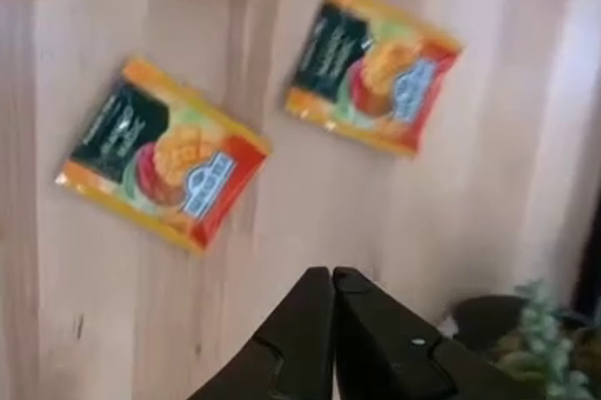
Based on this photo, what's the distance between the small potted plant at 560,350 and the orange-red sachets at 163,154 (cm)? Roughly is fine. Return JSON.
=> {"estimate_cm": 21}
